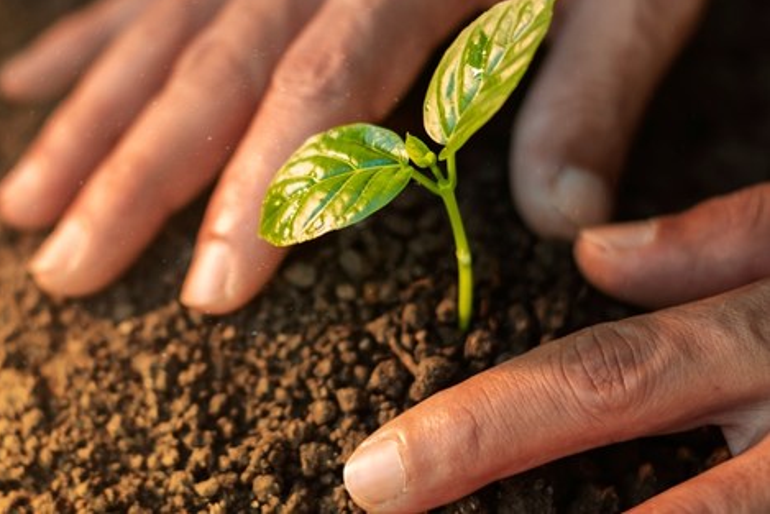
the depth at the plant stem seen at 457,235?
About 14.9 in.

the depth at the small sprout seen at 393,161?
About 14.2 in.

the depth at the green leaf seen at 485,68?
About 13.9 in.

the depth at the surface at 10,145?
About 19.1 in.

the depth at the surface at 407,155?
About 14.2 in.

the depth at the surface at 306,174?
About 14.3 in.

